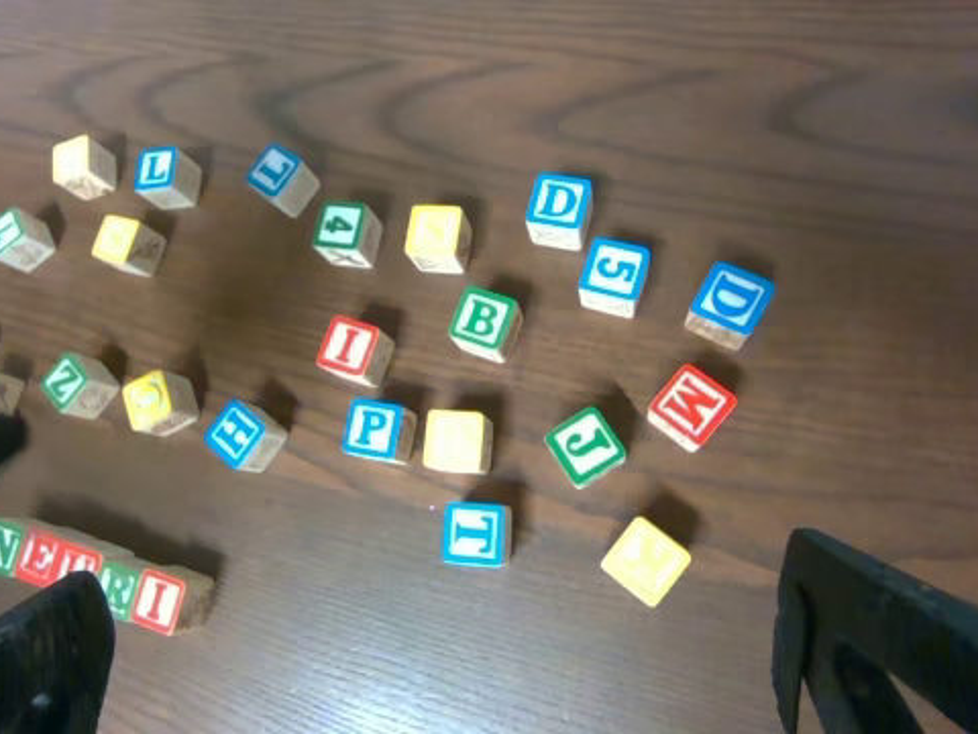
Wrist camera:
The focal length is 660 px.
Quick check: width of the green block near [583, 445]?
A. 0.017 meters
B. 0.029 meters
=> B.
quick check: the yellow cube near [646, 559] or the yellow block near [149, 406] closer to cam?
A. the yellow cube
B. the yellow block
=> A.
